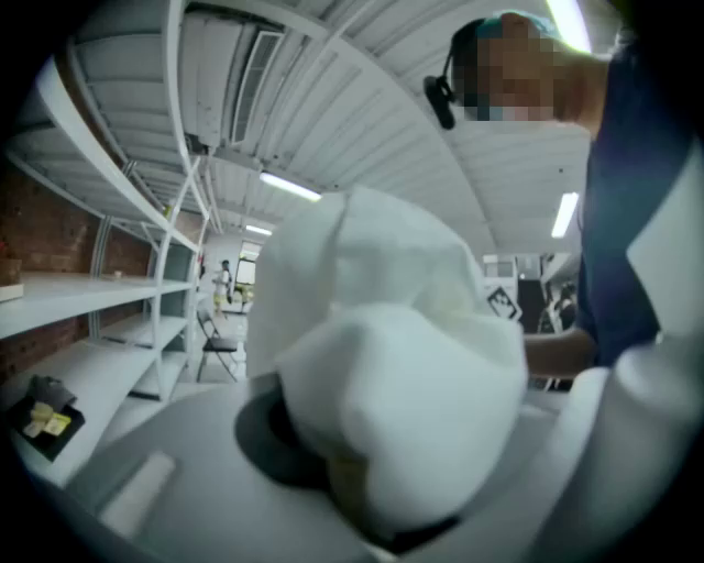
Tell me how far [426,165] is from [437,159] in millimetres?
164

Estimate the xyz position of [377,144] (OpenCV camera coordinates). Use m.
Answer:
(0.278, -1.605, 1.606)

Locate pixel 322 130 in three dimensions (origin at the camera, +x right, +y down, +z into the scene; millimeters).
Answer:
(-348, -1693, 1455)

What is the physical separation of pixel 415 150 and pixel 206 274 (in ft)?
16.230

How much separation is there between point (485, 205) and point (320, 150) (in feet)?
8.841

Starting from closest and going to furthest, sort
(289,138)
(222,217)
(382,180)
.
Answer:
(289,138) < (382,180) < (222,217)

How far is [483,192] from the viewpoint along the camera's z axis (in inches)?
76.62

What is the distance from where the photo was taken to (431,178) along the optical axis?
1990mm

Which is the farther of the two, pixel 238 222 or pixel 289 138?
pixel 238 222

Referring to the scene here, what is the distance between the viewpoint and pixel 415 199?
2.565 m

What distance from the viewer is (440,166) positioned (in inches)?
68.05

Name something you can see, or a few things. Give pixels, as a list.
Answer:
- white garment (396,406)

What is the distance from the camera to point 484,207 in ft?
7.451

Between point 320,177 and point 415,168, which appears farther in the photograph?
point 320,177

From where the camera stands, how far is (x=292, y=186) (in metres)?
1.954

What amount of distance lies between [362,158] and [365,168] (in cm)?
18.6

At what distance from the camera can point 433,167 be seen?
177.9cm

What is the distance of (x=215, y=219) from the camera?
3297 mm
